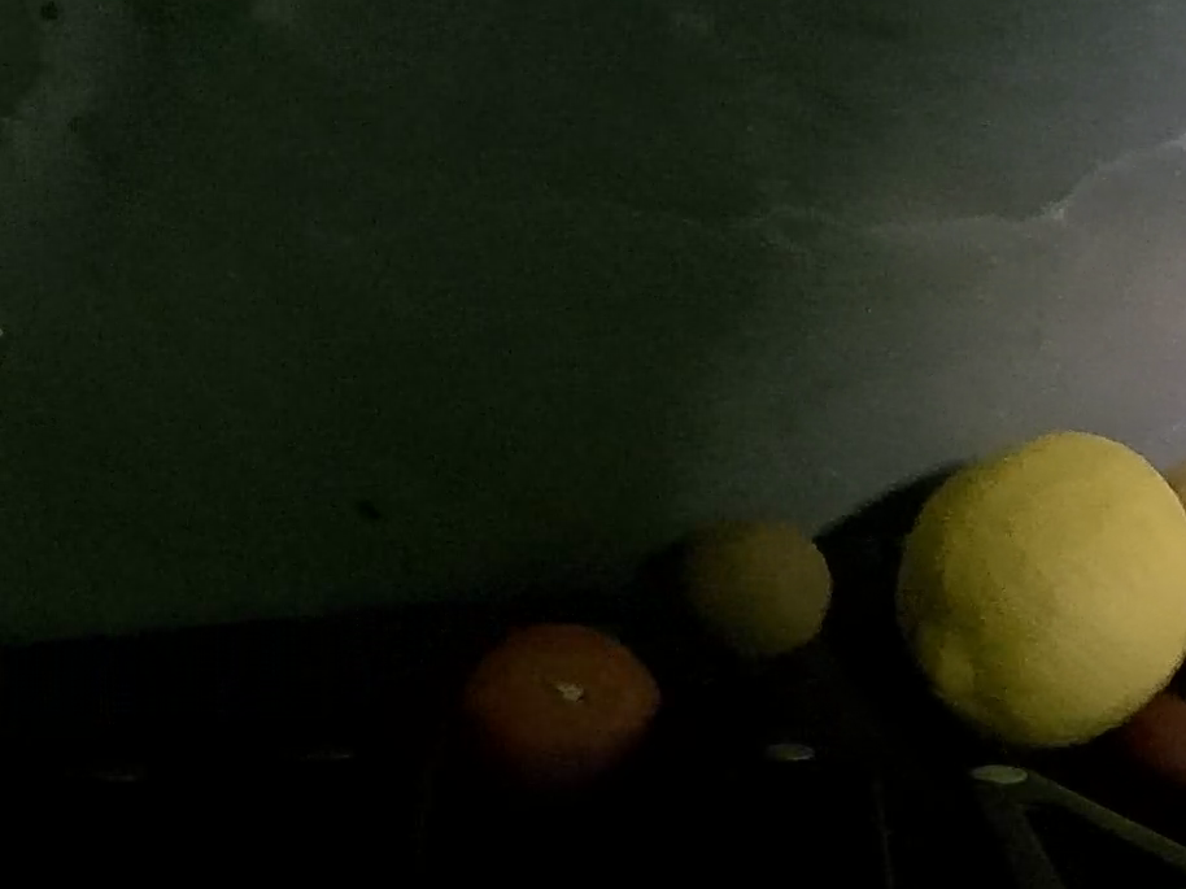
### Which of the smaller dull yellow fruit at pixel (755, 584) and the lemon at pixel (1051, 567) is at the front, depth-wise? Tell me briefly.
The lemon, by the look of it.

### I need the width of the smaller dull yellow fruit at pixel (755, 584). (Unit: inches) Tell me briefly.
Probably around 1.1 in.

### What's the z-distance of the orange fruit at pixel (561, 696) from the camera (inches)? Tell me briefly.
4.6 in from the camera.

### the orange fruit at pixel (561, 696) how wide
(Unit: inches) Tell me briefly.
Approximately 0.8 in.

